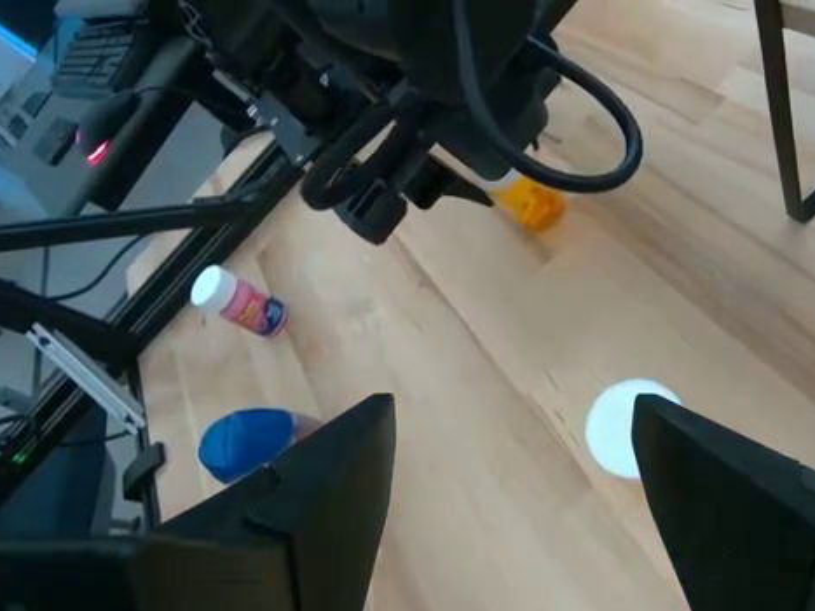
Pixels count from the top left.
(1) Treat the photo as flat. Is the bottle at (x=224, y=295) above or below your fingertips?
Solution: above
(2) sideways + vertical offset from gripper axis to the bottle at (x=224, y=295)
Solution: 21.9 cm to the left, 9.6 cm down
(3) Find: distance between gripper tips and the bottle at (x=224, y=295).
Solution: 43.5 cm
